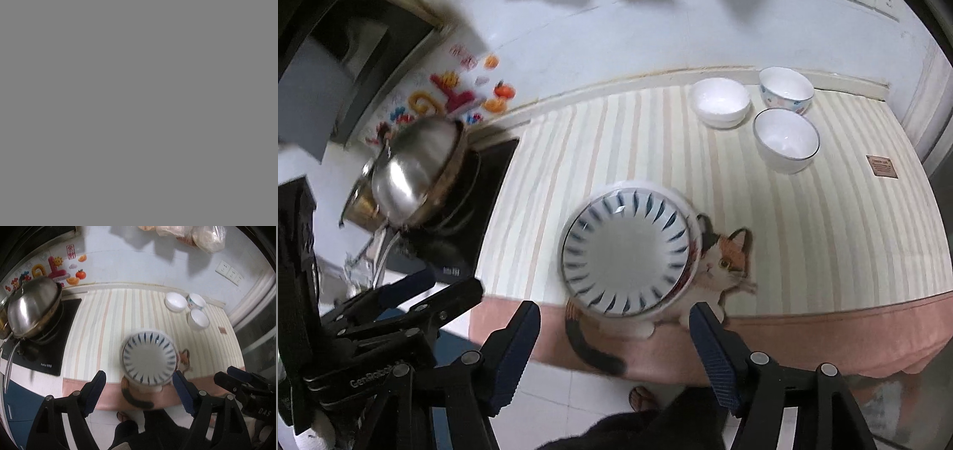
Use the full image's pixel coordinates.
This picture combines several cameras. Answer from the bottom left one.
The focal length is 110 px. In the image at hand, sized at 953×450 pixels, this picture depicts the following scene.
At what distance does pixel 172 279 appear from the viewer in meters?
0.48

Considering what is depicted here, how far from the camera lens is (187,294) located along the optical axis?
22.23 inches

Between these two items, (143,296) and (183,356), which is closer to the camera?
(183,356)

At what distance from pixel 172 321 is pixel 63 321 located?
1.678ft

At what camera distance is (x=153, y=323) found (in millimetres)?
449

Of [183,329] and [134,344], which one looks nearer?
[134,344]

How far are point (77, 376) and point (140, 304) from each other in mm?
419

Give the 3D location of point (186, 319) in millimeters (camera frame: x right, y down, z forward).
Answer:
(249, -115, 493)

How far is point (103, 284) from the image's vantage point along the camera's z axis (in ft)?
1.58

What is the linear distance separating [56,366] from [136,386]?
30.6 centimetres

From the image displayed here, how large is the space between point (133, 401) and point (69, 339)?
1.095 ft

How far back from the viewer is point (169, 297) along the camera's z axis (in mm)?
483

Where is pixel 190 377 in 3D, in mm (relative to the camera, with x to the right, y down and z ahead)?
(206, 139, 360)

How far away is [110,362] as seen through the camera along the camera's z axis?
1.138ft

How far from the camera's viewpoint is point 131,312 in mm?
461

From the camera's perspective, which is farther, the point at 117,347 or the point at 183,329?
the point at 183,329

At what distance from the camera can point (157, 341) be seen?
0.38 meters

